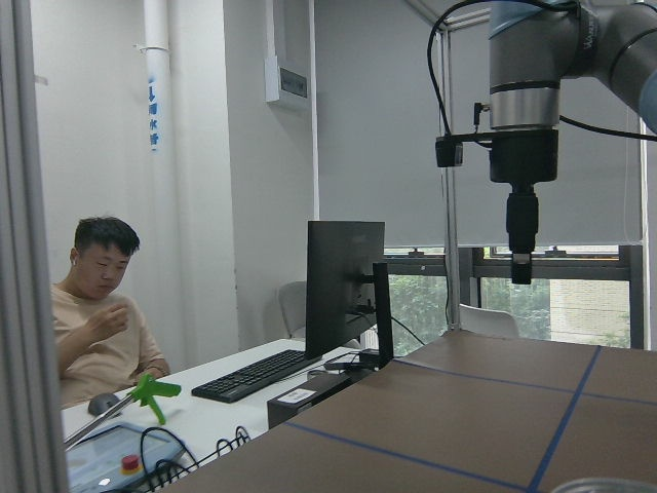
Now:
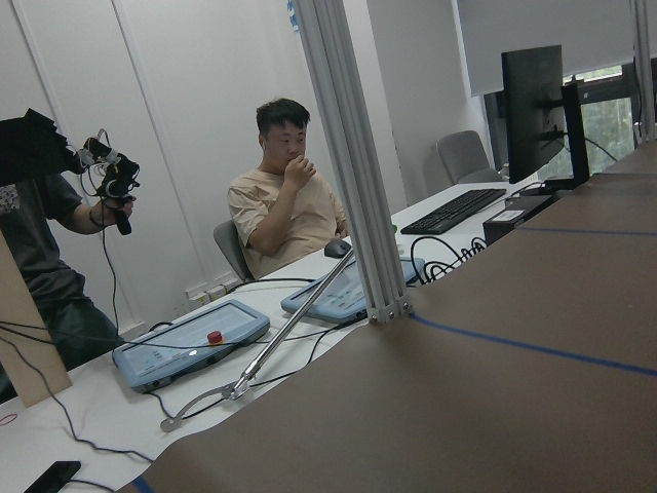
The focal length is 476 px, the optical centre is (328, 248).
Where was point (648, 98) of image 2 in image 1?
[454, 286]
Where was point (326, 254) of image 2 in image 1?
[89, 410]
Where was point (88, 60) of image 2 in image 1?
out of view
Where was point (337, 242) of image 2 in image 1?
[105, 398]
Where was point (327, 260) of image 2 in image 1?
[83, 418]
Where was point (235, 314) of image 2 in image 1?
out of view
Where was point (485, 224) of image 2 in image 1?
[269, 403]
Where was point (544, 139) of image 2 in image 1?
[353, 313]
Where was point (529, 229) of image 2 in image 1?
[295, 426]
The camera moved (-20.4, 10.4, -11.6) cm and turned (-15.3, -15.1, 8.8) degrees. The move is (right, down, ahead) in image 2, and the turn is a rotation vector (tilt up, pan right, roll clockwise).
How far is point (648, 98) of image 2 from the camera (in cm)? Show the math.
In image 1: (454, 286)
Lens distortion: small
With the camera's turn undone = (454, 286) rotated by (15.3, 15.1, -8.8) degrees = (601, 121)
Parallax in x = 601 - 648 = -47 px
Pixels from centre = 601 - 328 = 273 px
Depth = (focal length × move right - pixels from centre × move ahead) / parallax = (476 × (-20.4) - 273 × (-11.6)) / (-47) = (-9710.4 - (-3166.8)) / (-47) = -6543.6 / (-47) = 139.2 cm
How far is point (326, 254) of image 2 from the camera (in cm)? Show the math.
In image 1: (89, 410)
Lens distortion: small
With the camera's turn undone = (89, 410) rotated by (15.3, 15.1, -8.8) degrees = (253, 290)
Parallax in x = 253 - 326 = -73 px
Pixels from centre = 253 - 328 = -75 px
Depth = (focal length × move right - pixels from centre × move ahead) / parallax = (476 × (-20.4) - (-75) × (-11.6)) / (-73) = (-9710.4 - 870) / (-73) = -10580.4 / (-73) = 144.9 cm
